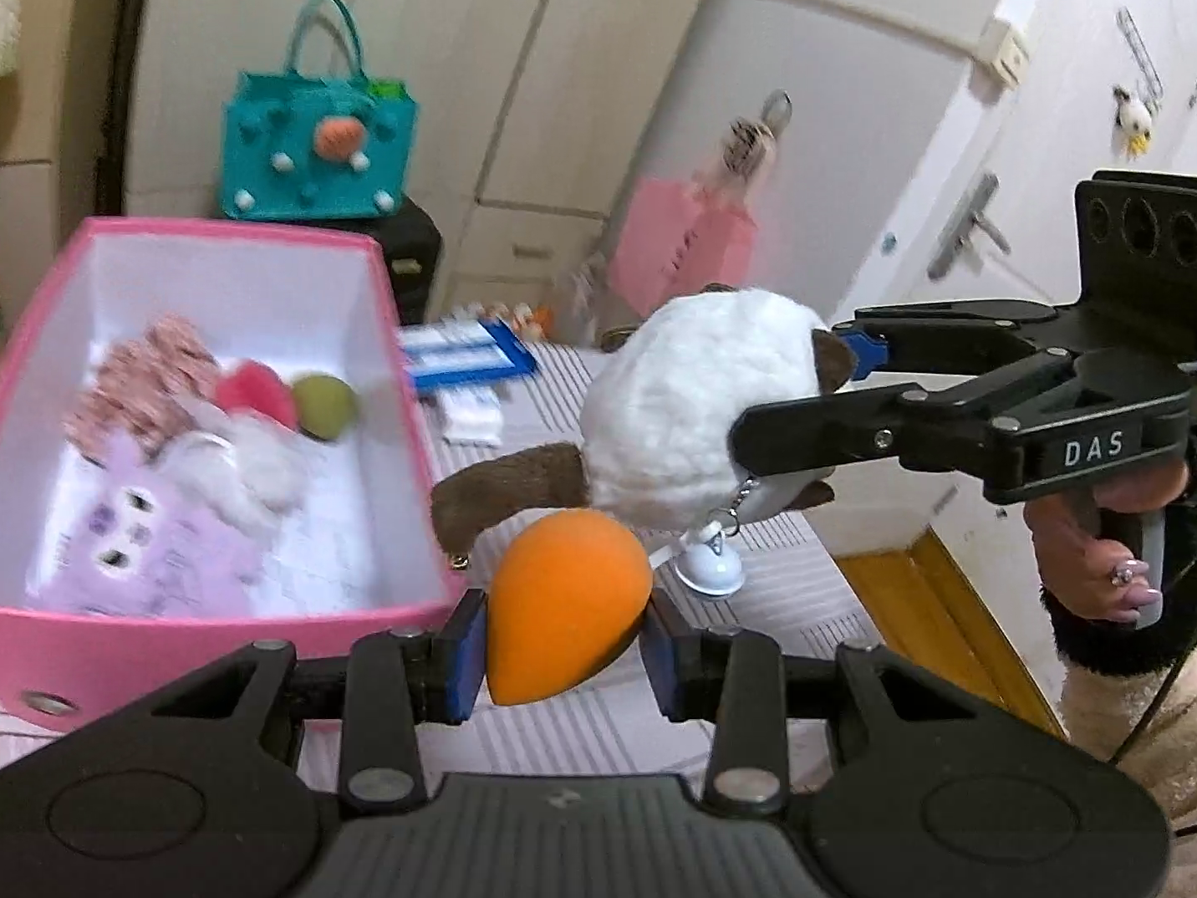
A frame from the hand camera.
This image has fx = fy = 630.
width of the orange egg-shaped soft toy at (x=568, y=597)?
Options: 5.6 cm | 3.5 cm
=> 3.5 cm
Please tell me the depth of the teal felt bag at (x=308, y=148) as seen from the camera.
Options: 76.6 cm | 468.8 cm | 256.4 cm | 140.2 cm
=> 76.6 cm
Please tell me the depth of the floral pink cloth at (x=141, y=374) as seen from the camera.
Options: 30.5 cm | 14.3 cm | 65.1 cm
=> 30.5 cm
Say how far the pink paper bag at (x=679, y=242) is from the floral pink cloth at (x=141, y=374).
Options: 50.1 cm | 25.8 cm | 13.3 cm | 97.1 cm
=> 97.1 cm
